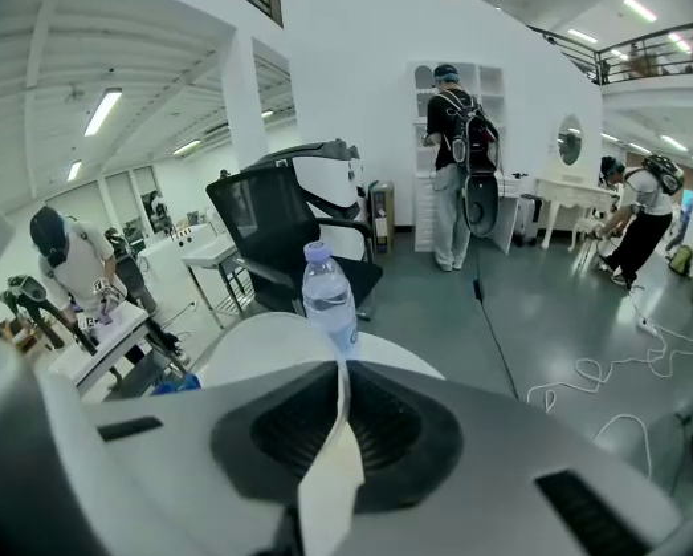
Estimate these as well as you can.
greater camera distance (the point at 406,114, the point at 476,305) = point at 406,114
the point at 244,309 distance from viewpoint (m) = 1.6
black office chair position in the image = 286,223
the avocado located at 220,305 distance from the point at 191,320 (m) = Not found.
